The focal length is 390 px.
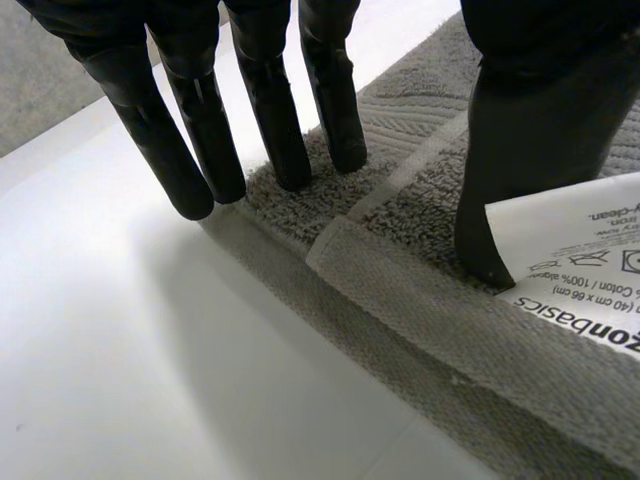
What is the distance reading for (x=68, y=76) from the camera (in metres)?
0.463

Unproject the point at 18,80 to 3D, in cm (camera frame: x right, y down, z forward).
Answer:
(-34.0, -18.3, 43.8)

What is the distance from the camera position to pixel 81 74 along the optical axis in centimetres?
47.0

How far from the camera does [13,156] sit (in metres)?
0.430

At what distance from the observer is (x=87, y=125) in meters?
0.418

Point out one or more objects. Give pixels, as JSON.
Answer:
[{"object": "white label", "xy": [575, 265]}]

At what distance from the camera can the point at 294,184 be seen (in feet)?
0.557

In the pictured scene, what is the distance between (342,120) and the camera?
0.160 meters

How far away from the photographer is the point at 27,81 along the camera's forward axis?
0.443 m

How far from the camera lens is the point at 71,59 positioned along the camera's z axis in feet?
1.505

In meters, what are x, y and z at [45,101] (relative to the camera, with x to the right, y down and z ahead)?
(-0.325, -0.167, 0.459)
